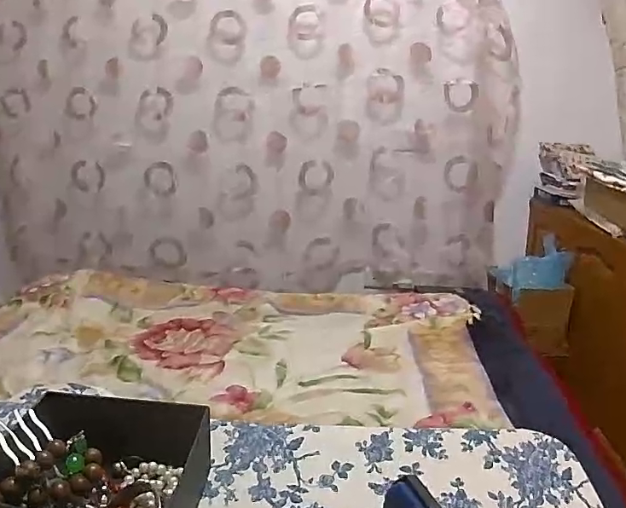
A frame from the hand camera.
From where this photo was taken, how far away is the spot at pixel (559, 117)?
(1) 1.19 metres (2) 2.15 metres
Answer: 2
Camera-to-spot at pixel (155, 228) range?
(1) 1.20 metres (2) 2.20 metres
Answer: 2
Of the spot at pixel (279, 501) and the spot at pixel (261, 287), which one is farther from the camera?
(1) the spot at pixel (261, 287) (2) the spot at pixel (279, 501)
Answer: 1
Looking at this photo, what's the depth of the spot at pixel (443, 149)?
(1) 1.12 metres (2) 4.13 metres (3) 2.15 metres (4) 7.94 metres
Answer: 3
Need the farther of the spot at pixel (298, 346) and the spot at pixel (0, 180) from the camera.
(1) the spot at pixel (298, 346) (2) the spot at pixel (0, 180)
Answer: 2
